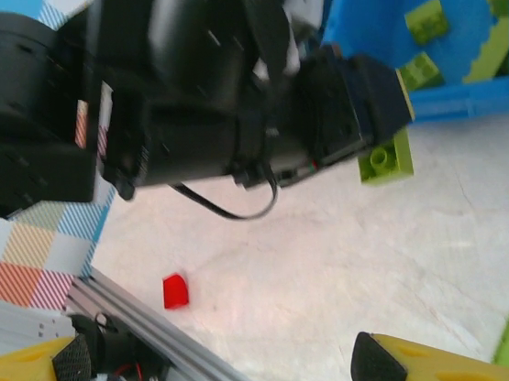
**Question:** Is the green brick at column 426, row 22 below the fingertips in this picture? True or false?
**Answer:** False

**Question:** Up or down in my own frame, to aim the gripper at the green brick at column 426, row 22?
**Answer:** Up

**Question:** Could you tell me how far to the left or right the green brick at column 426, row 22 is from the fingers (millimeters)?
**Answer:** Right 212 millimeters

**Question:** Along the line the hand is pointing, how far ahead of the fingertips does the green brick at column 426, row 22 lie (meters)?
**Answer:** ~0.344 meters

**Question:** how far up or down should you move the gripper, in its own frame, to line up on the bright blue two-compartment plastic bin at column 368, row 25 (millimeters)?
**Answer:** Up 89 millimeters

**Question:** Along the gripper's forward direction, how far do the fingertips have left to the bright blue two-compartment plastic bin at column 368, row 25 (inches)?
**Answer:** ~13.9 inches

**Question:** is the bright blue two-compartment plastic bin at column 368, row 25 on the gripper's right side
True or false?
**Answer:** True

